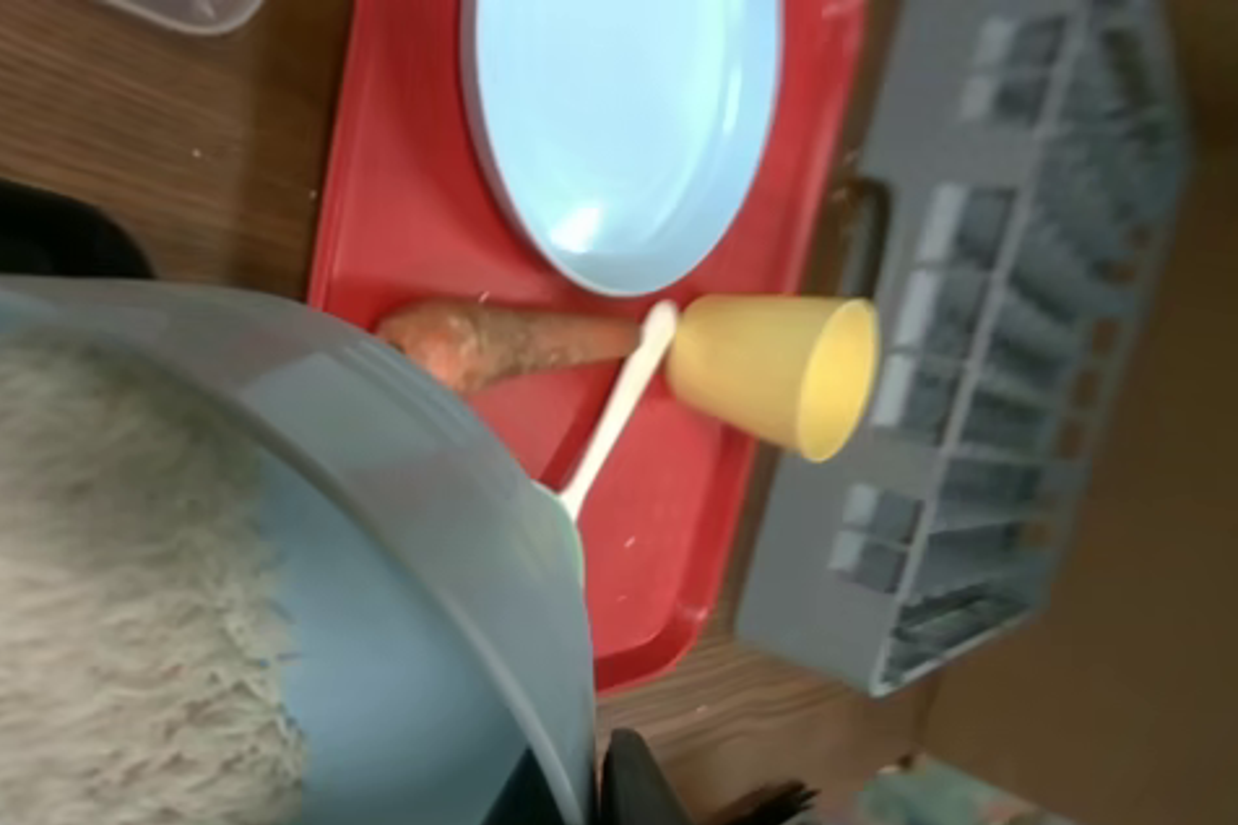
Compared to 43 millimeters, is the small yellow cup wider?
Yes
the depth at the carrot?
Roughly 284 millimeters
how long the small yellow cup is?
Roughly 100 millimeters
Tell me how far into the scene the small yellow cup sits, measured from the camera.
Roughly 379 millimeters
